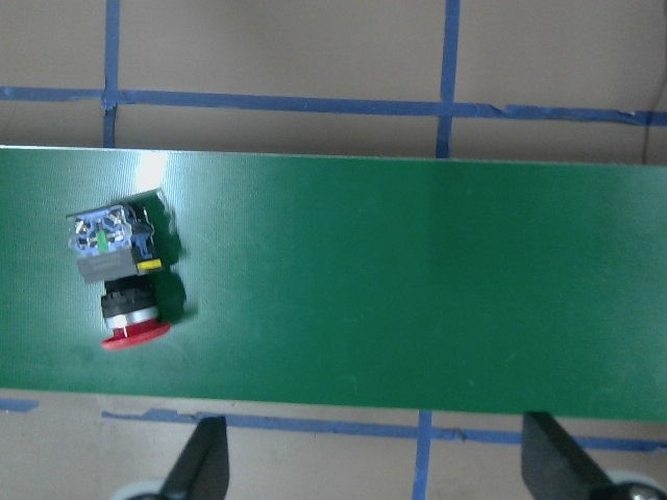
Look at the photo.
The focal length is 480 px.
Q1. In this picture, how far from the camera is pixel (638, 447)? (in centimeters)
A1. 36.5 cm

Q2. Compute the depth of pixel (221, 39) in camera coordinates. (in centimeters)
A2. 34.7 cm

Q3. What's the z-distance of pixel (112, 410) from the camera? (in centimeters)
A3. 37.9 cm

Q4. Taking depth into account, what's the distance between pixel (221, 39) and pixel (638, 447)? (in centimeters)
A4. 43.3 cm

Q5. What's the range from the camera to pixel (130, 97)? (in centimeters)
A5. 35.3 cm

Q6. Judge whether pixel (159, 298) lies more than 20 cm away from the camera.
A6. yep

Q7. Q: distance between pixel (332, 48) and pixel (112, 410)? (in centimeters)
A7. 32.2 cm

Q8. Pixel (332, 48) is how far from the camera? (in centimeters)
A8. 34.4 cm

